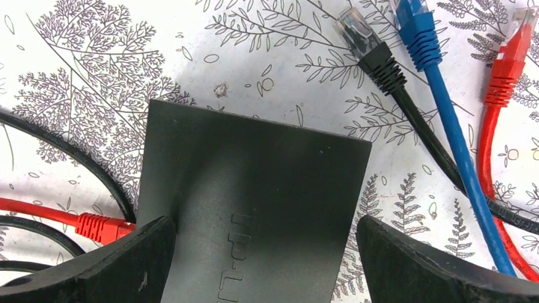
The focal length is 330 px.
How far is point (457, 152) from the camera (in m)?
0.14
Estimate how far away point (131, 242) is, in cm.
10.7
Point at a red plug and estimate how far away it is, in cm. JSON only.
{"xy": [507, 67], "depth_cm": 14.6}
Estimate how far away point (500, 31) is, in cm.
15.4
